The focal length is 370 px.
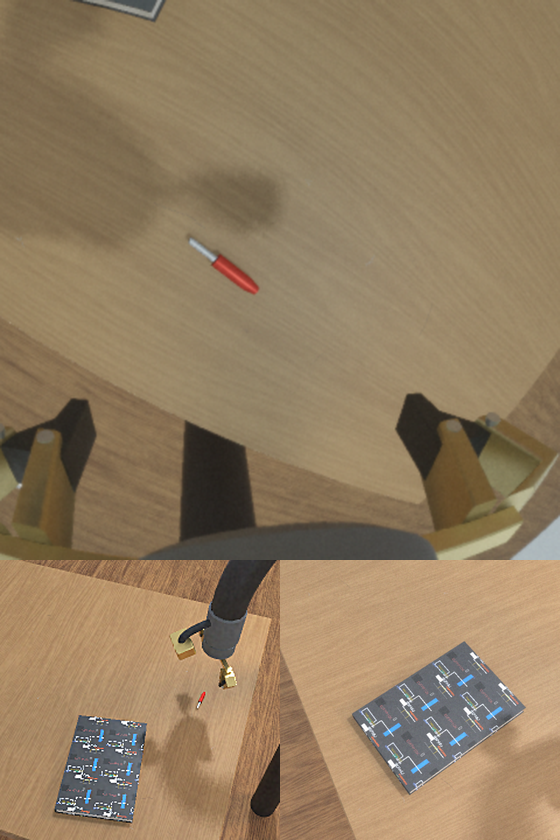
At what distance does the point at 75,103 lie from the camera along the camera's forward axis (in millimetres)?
157

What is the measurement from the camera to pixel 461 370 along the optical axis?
268 millimetres

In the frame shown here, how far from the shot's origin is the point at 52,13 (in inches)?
5.33

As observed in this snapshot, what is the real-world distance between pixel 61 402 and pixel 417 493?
3.724 feet

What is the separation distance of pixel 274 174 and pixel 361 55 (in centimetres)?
8.6

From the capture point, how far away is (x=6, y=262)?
175mm

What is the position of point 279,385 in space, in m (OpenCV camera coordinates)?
(0.000, 0.069, 0.237)

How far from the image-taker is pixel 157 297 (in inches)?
7.93

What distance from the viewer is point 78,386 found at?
1.023m

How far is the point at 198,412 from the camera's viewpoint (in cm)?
23.3

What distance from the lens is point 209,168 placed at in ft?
0.603

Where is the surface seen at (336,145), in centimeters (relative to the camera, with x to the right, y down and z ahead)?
(3.2, -7.3, 19.2)

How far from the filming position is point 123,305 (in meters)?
0.199

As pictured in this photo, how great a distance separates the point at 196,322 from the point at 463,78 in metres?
0.227

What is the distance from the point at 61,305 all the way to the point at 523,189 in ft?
1.048

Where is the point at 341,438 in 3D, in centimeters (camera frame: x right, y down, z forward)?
(5.0, 12.0, 26.6)
